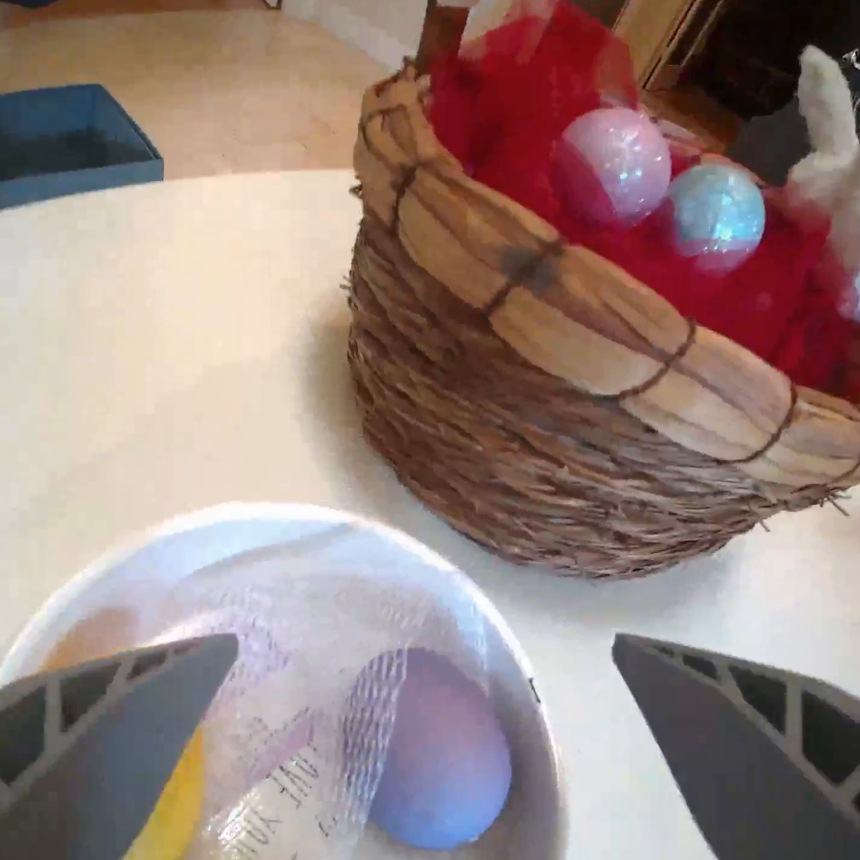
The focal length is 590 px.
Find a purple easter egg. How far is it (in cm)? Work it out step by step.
Pixel: (438, 751)
Edges: (430, 850), (462, 670)
Size in pixels = sqrt((462 - 430)**2 + (850 - 670)**2) = 183 px
Physical size ~ 4.6 cm
Depth = focal length * physical size / size in pixels = 590 * 4.6 / 183 = 14.8 cm
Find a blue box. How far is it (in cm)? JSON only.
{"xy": [63, 140], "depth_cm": 119.9}
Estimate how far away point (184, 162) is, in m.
1.678
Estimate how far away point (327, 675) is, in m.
0.164
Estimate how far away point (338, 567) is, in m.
0.168
